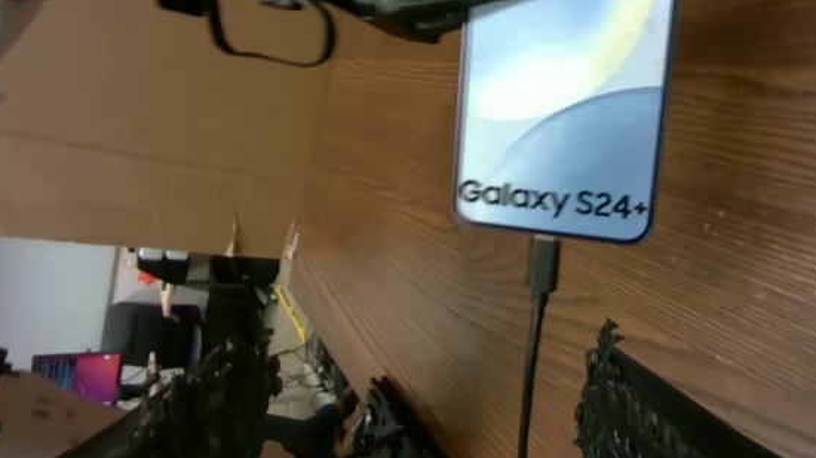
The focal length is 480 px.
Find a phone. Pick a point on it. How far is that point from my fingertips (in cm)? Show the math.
Where the fingertips would meet: at (429, 368), depth ≈ 9.5 cm
Phone: at (568, 45), depth ≈ 17.5 cm
Forward = object depth - fingertip depth = 17.5 - 9.5 = 8.0 cm
Right of the fingertips ≈ 5.1 cm
Down from the fingertips ≈ -8.8 cm
Total distance = √(forward² + right² + down²) = √(8.0² + 5.1² + (-8.8)²) = 12.9 cm
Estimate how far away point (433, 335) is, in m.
0.492
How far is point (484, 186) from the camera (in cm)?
19.0
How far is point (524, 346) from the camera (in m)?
0.386
